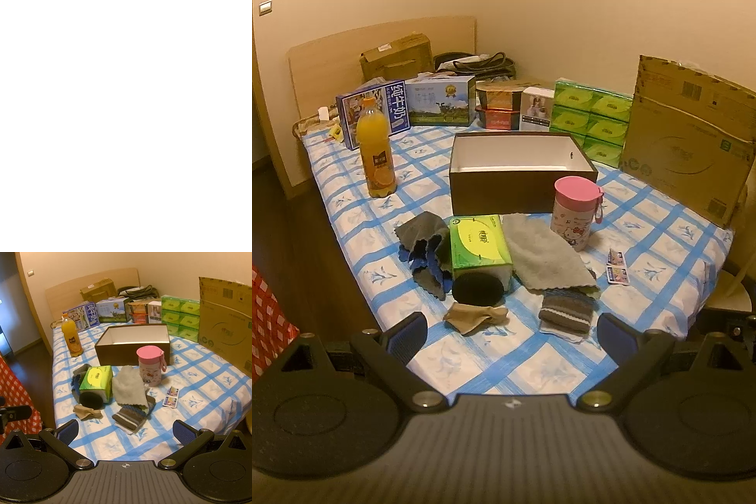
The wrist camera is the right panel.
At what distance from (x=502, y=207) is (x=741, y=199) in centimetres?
88.2

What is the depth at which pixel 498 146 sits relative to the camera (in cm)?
81.4

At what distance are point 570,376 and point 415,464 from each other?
41.8cm

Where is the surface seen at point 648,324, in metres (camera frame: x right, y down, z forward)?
(0.262, 0.134, 0.468)

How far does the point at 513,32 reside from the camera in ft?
4.937

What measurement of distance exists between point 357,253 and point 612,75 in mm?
1415

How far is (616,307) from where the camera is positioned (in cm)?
50.2

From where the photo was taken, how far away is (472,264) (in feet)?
1.526

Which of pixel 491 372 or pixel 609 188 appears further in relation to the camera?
pixel 609 188

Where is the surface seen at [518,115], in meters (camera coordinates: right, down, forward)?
(0.053, -0.537, 1.052)

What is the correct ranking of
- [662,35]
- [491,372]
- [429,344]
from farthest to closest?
[662,35], [429,344], [491,372]

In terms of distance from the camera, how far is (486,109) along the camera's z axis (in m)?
1.057

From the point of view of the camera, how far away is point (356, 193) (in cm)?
75.3

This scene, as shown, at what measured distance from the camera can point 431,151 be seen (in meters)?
0.952

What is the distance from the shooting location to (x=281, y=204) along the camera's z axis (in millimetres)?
1582

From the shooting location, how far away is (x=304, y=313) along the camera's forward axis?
1027mm

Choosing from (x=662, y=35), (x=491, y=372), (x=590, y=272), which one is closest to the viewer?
(x=491, y=372)

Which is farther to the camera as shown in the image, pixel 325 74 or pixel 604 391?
pixel 325 74

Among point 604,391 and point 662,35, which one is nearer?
point 604,391

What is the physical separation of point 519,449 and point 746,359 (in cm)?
7.0

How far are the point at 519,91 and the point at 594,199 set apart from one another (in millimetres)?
691

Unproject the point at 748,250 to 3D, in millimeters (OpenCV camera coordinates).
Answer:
(1170, -2, 1018)

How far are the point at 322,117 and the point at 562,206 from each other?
5.064 feet
